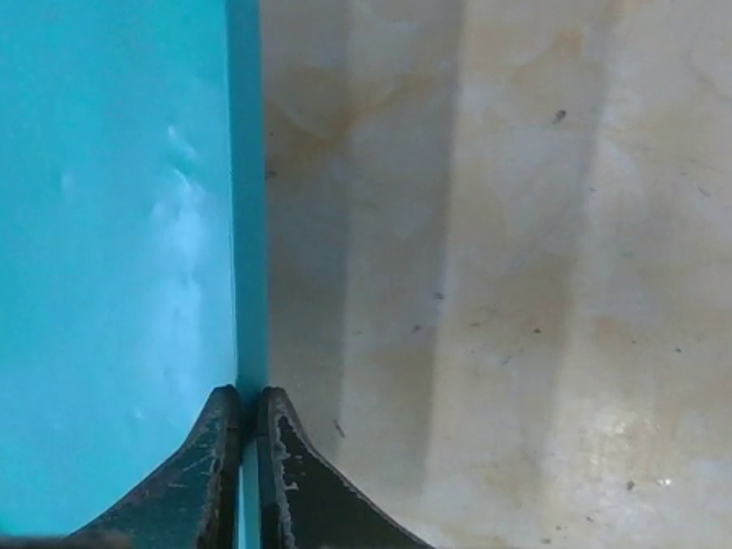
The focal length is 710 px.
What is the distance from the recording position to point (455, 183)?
0.620ft

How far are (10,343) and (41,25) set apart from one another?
0.087 meters

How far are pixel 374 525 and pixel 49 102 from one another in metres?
0.132

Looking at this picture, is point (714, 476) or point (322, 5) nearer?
point (714, 476)

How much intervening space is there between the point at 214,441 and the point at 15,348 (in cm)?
11.1

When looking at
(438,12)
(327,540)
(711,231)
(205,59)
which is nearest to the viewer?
(327,540)

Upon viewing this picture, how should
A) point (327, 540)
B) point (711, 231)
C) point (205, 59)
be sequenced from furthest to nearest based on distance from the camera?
point (711, 231)
point (205, 59)
point (327, 540)

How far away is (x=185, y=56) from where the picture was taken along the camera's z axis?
5.37 inches

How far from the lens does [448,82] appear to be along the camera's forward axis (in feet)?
0.607

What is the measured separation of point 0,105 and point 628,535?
193 millimetres

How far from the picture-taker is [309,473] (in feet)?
0.315

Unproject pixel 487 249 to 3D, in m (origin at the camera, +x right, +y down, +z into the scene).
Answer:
(0.031, -0.006, 0.188)

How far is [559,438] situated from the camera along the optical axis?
0.612 feet

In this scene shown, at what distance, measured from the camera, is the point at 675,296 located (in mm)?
168

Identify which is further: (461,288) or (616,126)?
(461,288)

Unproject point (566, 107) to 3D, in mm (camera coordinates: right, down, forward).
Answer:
(46, -39, 173)

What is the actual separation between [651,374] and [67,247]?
14.3 centimetres

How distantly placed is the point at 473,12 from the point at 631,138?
0.049 meters

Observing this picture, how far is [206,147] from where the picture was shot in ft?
0.453

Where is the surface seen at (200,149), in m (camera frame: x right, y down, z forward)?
(-0.033, -0.025, 0.139)

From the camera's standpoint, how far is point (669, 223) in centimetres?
16.6

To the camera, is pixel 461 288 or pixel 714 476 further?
pixel 461 288

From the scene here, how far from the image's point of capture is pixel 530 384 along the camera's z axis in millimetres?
188
